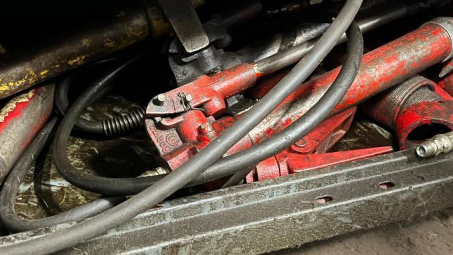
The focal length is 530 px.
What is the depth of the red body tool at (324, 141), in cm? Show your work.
Edge pixels: (245, 180), (392, 147)
True size parallel to the image plane ≈ 29.9 cm
Apparent size = √((392 − 245)² + (180 − 147)²) = 151 px
Depth = focal length × true size ÷ apparent size = 530 × 29.9 ÷ 151 = 104.9 cm
